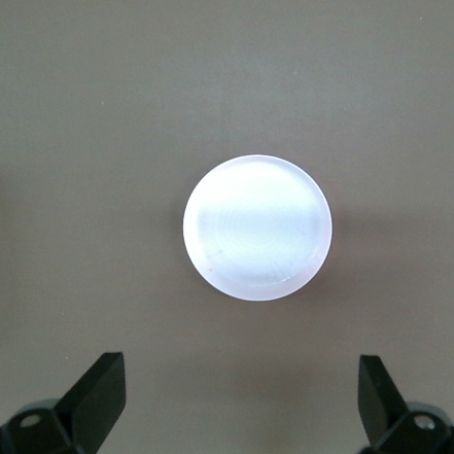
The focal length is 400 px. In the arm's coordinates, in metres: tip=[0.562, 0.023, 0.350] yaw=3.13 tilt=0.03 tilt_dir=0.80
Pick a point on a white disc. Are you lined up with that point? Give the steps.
White disc: at (256, 220)
Going straight down, the gripper lands at: (267, 228)
Offset right in the picture ≈ -0.013 m
Offset up in the picture ≈ 0.010 m
Picture right, in the arm's axes = (cos(yaw), sin(yaw)) = (cos(3.13), sin(3.13)) = (-1.000, 0.012)
Picture up, in the arm's axes = (-sin(yaw), cos(yaw)) = (-0.012, -1.000)
Move = offset right * picture right + offset up * picture up = -0.013 * (-1.000, 0.012) + 0.010 * (-0.012, -1.000) = (0.013, -0.010) m
Target = tip + move = (0.562, 0.023) + (0.013, -0.010) = (0.575, 0.013) m
Distance to move = sqrt(0.013^2 + (-0.010)^2) = 0.016 m
Lined up (within 0.02 m)? 0.016 < 0.02, so yes
